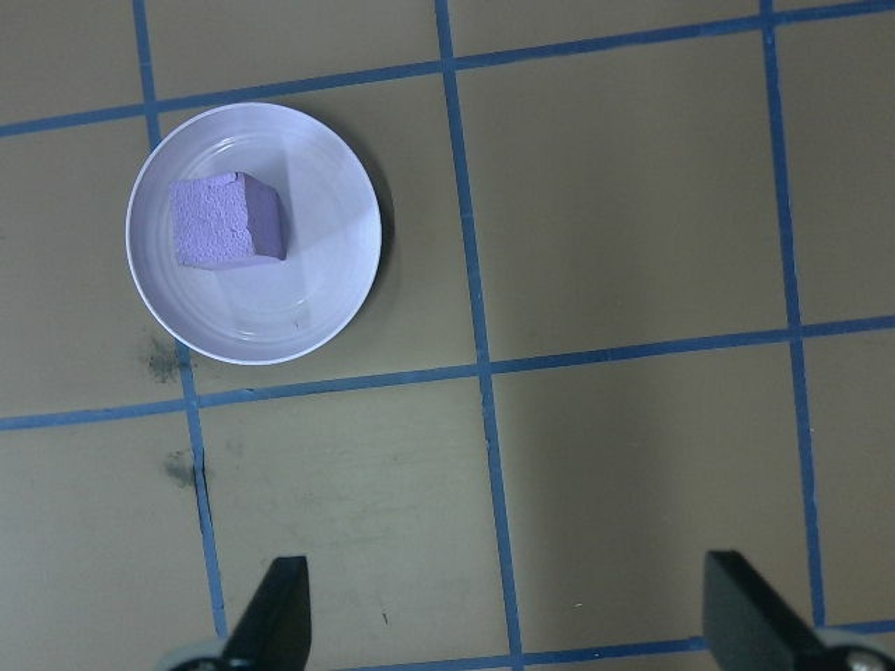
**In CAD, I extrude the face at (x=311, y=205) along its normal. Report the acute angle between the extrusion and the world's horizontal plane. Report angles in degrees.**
87

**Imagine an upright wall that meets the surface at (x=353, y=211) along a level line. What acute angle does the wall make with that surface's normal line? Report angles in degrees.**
24

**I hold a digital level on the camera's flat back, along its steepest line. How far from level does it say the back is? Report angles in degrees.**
5

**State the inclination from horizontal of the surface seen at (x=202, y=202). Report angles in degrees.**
2

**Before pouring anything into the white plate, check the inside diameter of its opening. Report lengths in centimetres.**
18.9

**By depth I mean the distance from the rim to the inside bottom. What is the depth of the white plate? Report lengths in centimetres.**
2.2

